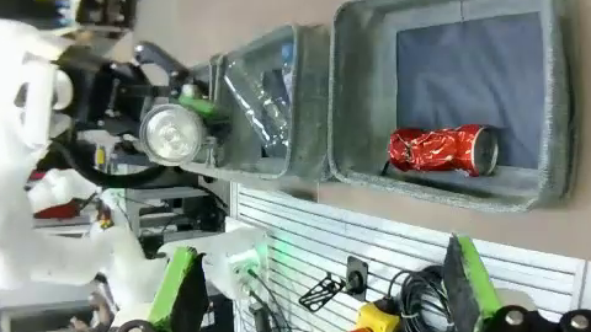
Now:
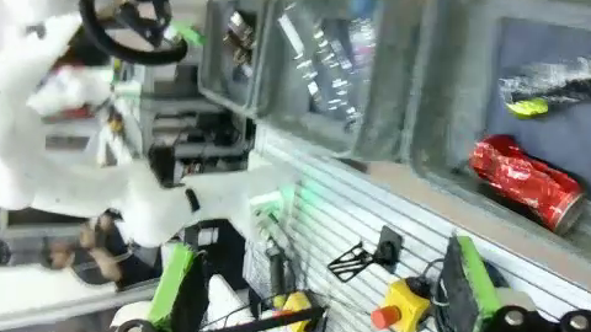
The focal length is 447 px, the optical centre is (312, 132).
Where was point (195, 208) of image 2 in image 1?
hidden
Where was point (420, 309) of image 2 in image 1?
[390, 325]
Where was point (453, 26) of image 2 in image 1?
[358, 47]
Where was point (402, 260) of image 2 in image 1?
[369, 285]
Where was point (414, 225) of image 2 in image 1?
[376, 250]
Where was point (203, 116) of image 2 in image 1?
[188, 202]
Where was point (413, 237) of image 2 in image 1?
[376, 261]
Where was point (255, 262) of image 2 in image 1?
[244, 324]
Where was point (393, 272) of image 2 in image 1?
[362, 299]
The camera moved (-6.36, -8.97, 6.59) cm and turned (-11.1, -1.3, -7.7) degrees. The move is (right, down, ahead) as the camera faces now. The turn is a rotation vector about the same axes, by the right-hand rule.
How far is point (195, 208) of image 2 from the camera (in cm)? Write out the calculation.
Match in image 1: hidden, so can't triangulate
Depth: about 101.9 cm
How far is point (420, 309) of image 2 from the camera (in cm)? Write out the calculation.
Match in image 1: (390, 325)
Lens distortion: too large to triangulate
Depth: about 69.2 cm
